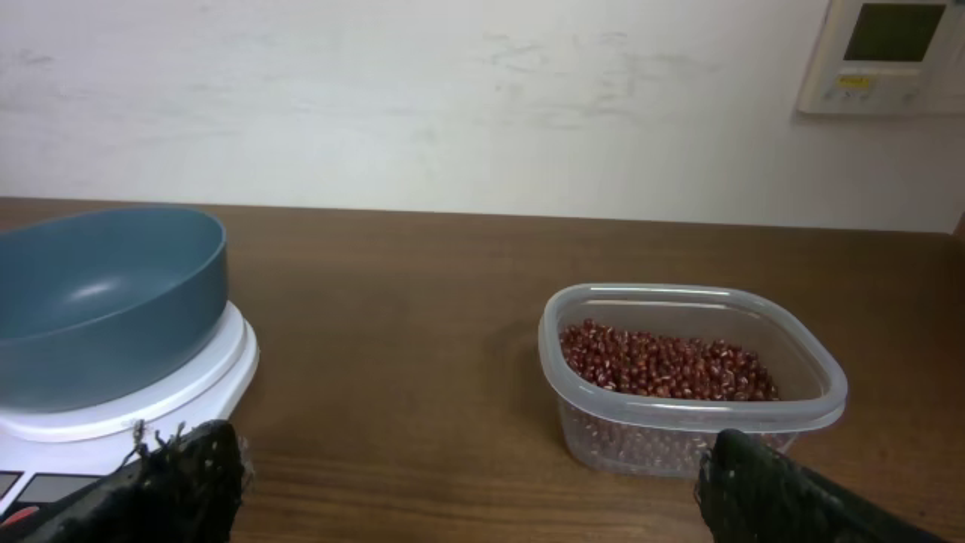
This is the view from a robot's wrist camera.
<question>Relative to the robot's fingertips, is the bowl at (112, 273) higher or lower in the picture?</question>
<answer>Higher.</answer>
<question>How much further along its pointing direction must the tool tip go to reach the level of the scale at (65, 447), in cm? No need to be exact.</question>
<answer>Approx. 13 centimetres.</answer>
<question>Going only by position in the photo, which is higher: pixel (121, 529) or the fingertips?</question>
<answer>The fingertips.</answer>
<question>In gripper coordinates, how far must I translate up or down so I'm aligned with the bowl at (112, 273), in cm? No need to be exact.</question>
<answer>Down 8 centimetres.</answer>
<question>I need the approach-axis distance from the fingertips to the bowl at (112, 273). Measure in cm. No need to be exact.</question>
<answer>Approx. 26 centimetres.</answer>
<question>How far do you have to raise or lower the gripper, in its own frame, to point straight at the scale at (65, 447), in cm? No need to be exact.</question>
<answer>Down 13 centimetres.</answer>
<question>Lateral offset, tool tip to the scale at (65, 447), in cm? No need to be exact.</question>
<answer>Left 23 centimetres.</answer>
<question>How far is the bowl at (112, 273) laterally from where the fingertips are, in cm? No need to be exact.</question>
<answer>Left 28 centimetres.</answer>
